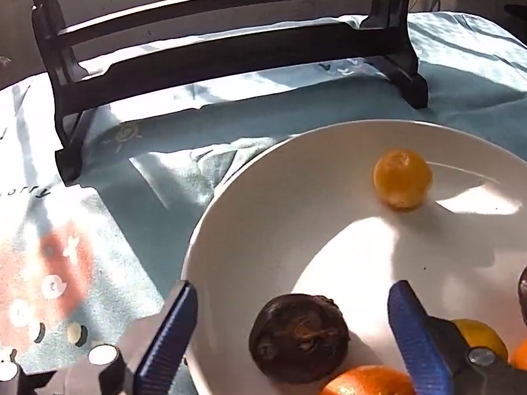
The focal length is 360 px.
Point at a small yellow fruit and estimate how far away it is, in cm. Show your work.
Position in the image: (402, 179)
Opposite edges: (402, 149), (402, 212)
Size in the image = 212 - 149 = 63 px
Real size: about 4.1 cm
Distance = focal length * real size / size in the image = 360 * 4.1 / 63 = 23.4 cm
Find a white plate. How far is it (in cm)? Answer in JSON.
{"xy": [233, 196], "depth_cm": 20.9}
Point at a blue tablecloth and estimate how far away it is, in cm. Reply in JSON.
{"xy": [18, 231], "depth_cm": 22.0}
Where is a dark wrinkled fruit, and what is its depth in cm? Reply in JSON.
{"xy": [299, 339], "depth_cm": 14.6}
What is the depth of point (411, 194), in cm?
21.8
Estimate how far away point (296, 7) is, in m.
0.872
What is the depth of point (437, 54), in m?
0.416
